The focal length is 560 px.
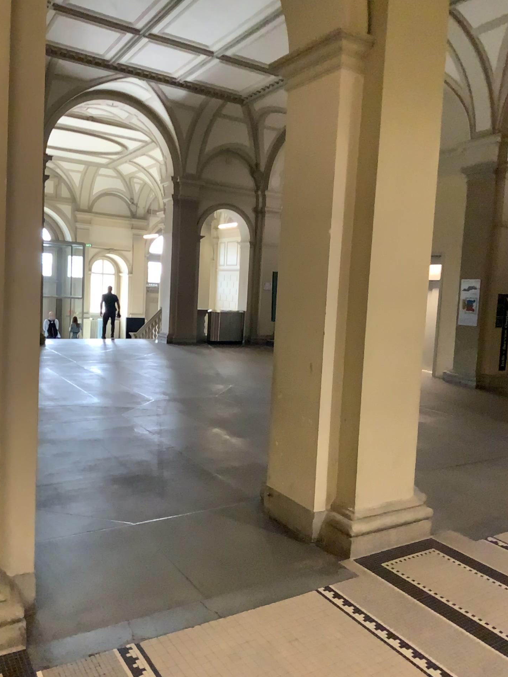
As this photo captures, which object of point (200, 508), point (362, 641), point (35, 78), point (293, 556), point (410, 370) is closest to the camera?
point (35, 78)

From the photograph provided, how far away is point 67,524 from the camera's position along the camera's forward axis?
3790 mm

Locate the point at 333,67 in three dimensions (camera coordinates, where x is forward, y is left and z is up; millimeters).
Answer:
(3570, -505, 1721)

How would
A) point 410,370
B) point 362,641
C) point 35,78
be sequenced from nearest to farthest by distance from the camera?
point 35,78 → point 362,641 → point 410,370

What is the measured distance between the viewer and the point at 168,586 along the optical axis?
3.09 meters

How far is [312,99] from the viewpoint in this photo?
146 inches

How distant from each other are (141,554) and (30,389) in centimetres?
136

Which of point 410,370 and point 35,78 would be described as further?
point 410,370

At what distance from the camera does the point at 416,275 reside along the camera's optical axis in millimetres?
3723

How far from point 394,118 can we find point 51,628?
11.2 ft

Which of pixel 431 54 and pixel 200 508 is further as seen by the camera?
pixel 200 508

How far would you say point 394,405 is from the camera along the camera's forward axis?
3.73 metres

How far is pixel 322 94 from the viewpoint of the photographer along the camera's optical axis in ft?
12.0

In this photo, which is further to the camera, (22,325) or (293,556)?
(293,556)

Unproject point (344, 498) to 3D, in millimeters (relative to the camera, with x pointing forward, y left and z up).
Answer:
(3757, -597, -1059)

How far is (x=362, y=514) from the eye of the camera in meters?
3.67

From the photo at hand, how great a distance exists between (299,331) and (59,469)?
8.15 ft

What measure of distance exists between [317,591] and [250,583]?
1.20 ft

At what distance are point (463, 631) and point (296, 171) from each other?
2892 millimetres

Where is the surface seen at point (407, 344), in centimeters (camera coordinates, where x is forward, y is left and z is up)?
(371, -101, -4)

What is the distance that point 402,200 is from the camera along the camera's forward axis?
3.63 m

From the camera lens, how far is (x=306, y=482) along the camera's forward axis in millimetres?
3824

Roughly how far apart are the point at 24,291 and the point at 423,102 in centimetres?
272
